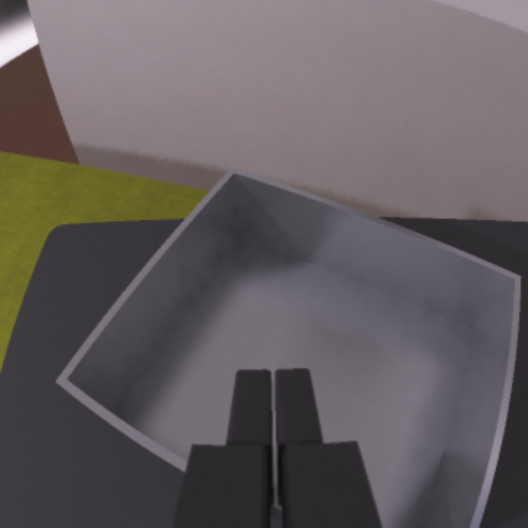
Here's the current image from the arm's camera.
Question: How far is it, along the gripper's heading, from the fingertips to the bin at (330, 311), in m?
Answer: Roughly 0.179 m ahead of the tips.

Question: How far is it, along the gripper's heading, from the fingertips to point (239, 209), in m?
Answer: Roughly 0.220 m ahead of the tips.

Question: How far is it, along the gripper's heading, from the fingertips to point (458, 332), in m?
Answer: Roughly 0.162 m ahead of the tips.

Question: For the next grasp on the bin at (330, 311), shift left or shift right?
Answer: Right, as far as I can tell.

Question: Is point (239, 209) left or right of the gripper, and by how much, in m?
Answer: I'd say 0.025 m to the left.

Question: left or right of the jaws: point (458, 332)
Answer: I'm going with right.

